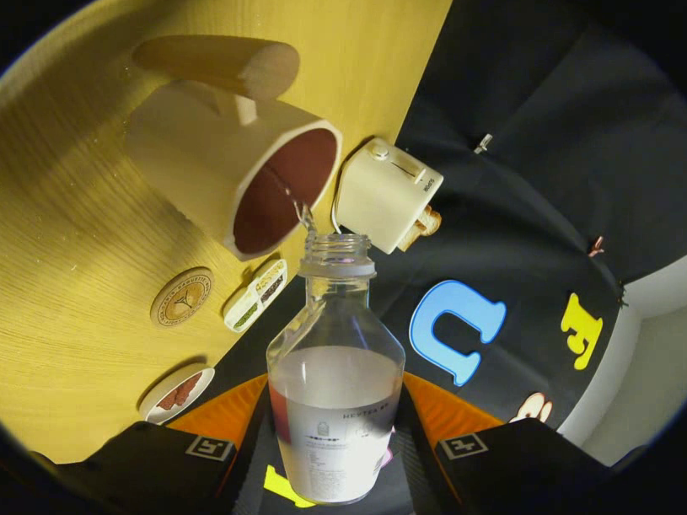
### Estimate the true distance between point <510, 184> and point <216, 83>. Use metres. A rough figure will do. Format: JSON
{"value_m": 1.28}

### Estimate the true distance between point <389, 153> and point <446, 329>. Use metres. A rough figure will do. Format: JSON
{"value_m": 0.61}

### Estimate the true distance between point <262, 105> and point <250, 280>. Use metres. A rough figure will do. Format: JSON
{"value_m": 0.35}

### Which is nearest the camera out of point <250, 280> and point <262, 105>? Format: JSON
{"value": "point <262, 105>"}

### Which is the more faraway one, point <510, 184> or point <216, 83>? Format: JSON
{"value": "point <510, 184>"}

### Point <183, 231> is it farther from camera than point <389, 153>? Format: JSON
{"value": false}

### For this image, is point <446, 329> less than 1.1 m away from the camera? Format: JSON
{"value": true}

